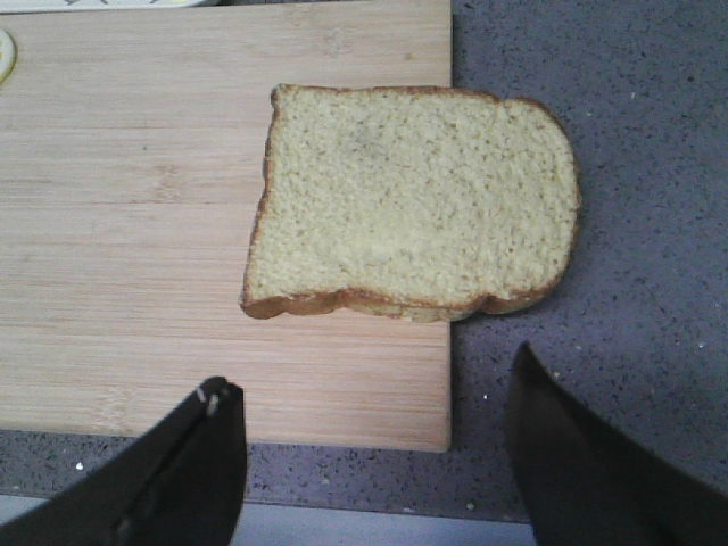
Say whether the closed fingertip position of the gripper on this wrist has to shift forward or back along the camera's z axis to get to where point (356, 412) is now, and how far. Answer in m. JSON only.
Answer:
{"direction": "forward", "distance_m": 0.112}

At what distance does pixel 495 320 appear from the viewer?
254mm

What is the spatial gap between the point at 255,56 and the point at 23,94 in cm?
13.2

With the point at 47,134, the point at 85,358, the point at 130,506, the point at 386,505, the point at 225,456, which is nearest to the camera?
the point at 130,506

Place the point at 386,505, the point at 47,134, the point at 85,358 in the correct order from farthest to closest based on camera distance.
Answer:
the point at 47,134 > the point at 85,358 > the point at 386,505

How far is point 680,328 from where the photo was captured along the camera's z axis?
0.244 meters

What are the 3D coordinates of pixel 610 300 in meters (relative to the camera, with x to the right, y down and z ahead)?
(0.111, 0.018, 0.252)

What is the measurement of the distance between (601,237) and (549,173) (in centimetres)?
4.5

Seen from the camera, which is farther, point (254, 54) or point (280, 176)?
point (254, 54)

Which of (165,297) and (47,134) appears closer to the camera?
(165,297)

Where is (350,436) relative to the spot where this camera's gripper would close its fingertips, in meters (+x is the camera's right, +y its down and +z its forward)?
(-0.007, 0.039, 0.109)

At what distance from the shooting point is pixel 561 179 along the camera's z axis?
0.797 feet

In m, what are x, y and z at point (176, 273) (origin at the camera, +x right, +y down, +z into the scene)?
(-0.086, 0.006, 0.263)

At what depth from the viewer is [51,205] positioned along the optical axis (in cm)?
28.5

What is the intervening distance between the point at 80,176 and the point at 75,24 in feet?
0.355

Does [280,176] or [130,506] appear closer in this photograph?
[130,506]

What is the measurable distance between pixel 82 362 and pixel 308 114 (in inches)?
6.02

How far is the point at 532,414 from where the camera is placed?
0.099m

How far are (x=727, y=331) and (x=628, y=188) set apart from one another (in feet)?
0.253

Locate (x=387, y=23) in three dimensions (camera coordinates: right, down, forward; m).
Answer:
(0.015, -0.130, 0.309)

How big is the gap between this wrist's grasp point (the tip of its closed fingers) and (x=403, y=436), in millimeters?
114

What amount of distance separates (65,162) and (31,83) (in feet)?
0.206

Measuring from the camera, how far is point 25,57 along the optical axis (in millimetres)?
327

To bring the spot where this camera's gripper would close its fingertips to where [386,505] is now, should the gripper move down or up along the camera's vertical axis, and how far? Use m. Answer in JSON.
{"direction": "down", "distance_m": 0.068}

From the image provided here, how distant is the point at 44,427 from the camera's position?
0.798 ft

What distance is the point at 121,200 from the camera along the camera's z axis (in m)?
0.282

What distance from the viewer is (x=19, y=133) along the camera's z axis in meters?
0.305
